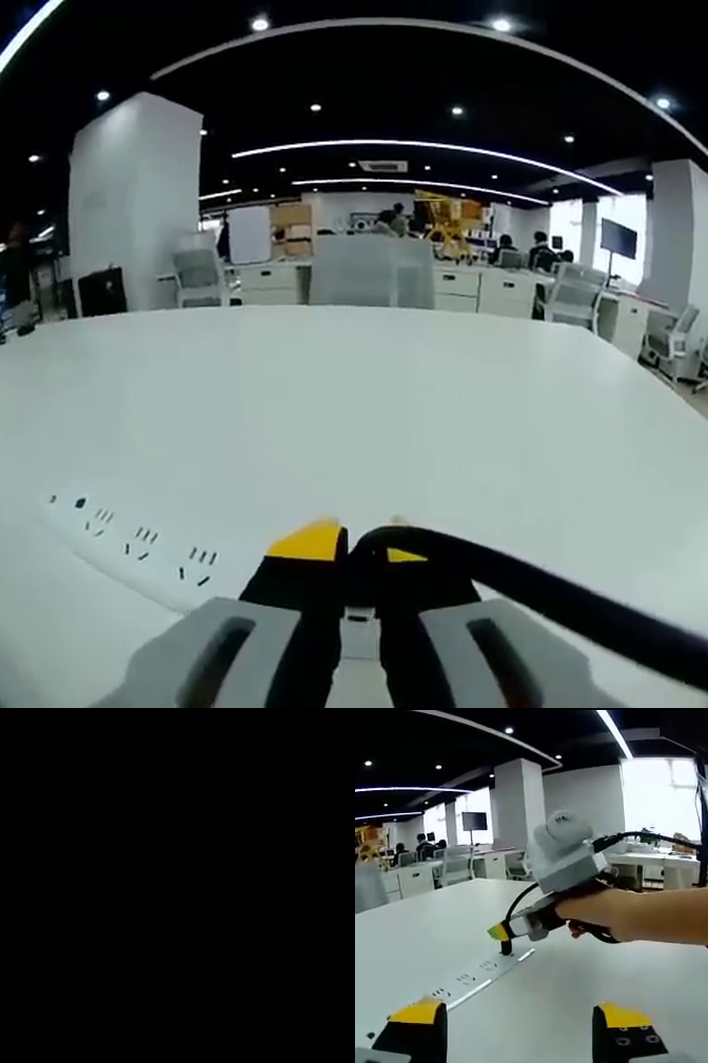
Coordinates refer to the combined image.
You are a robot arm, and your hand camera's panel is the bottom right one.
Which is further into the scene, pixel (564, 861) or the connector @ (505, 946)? connector @ (505, 946)
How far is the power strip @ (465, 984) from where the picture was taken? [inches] 10.1
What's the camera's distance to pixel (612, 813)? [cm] 421.8
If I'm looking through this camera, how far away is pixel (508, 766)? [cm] 388.3
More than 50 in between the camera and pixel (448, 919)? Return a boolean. False
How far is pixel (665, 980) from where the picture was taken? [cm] 22.8
